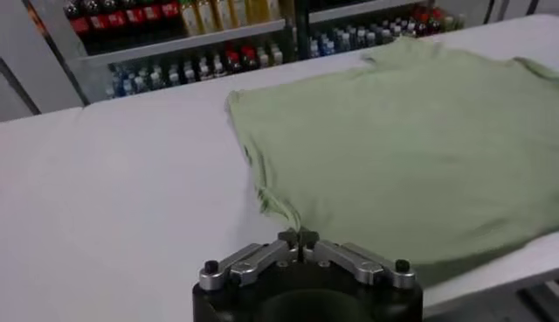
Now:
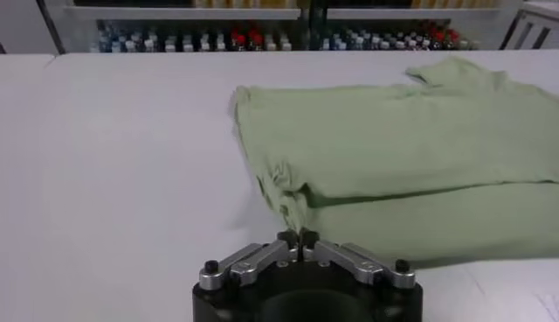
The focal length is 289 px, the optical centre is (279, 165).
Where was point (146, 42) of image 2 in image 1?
[152, 75]
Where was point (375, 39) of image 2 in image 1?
[360, 32]
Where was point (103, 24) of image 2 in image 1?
[113, 66]
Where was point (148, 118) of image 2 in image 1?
[161, 146]
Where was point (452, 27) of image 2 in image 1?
[437, 5]
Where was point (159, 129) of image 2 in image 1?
[171, 154]
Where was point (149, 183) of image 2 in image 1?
[169, 195]
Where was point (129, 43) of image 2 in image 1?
[138, 78]
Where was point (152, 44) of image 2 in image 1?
[157, 75]
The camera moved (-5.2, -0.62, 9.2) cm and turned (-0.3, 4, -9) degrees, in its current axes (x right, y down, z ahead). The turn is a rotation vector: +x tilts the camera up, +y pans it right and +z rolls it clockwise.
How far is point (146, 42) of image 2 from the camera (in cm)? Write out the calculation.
In image 1: (152, 75)
Lens distortion: small
Corrected for the turn = (152, 75) rotated by (0.3, -4, 9) degrees = (144, 49)
Shift in y = 49 − 42 = 7 px, too small to triangulate
Depth ≈ 118.1 cm
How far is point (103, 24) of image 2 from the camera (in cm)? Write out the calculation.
In image 1: (113, 66)
Lens distortion: small
Corrected for the turn = (113, 66) rotated by (0.3, -4, 9) degrees = (104, 33)
Shift in y = 33 − 24 = 9 px, too small to triangulate
Depth ≈ 131.5 cm
